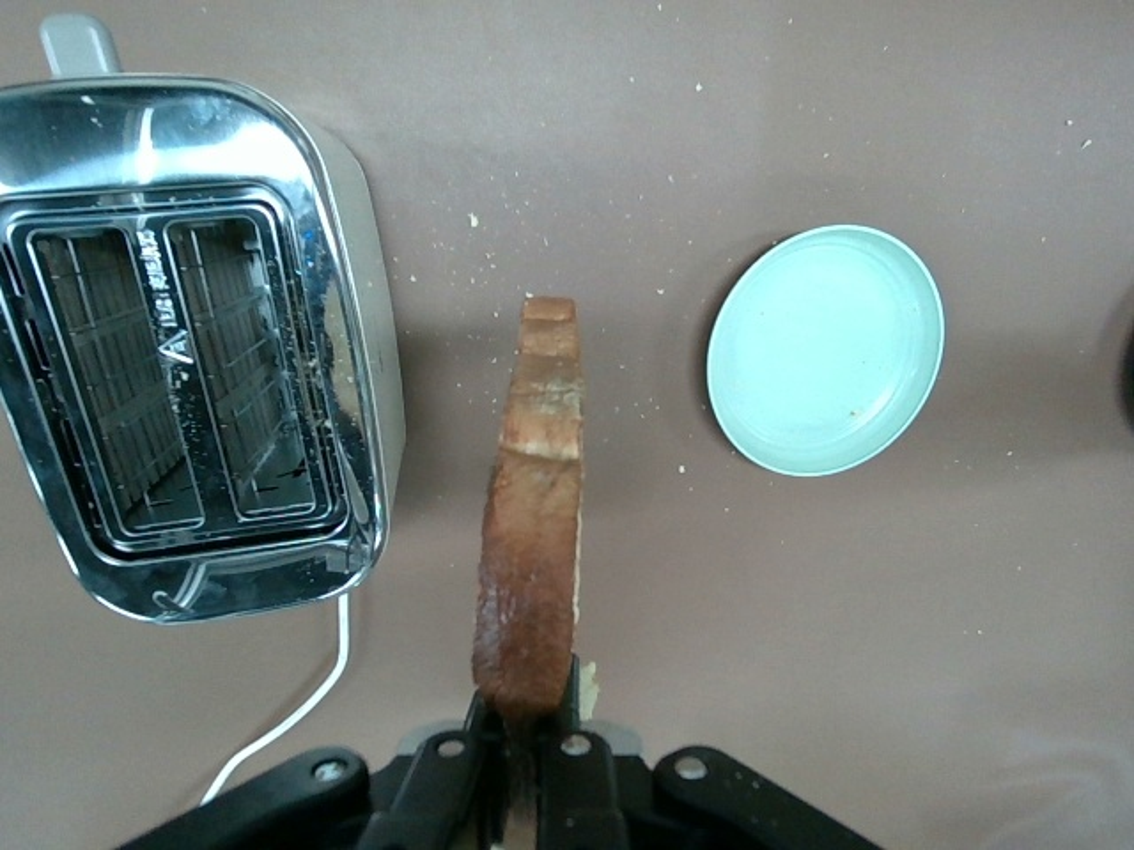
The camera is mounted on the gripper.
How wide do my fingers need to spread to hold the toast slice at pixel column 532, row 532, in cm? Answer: About 2 centimetres.
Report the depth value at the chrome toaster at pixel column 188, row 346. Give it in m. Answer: The chrome toaster at pixel column 188, row 346 sits about 0.30 metres away.
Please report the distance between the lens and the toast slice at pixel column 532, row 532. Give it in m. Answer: Looks like 0.13 metres.
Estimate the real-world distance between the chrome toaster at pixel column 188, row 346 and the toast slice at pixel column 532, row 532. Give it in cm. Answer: It comes to 24 centimetres.
